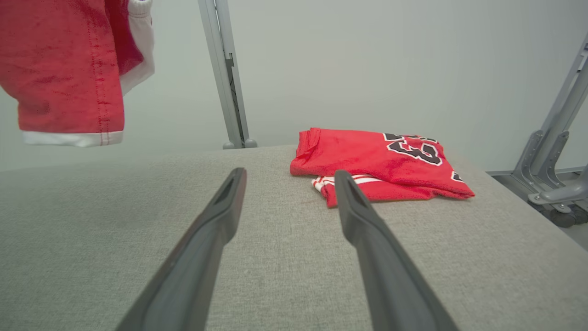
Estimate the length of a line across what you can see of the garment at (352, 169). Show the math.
Real span ~ 22.1 cm
Edges: (290, 165), (459, 176)
Span in the image = sqrt((459 - 290)**2 + (176 - 165)**2) = 169 px
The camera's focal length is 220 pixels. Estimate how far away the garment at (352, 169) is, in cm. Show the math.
Distance from the camera = focal length * real span / span in the image = 220 * 22.1 / 169 = 28.8 cm
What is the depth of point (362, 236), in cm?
7.5
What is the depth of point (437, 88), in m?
0.646
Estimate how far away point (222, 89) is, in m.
0.625
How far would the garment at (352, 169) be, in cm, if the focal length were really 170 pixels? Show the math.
Distance from the camera = focal length * real span / span in the image = 170 * 22.1 / 169 = 22.2 cm
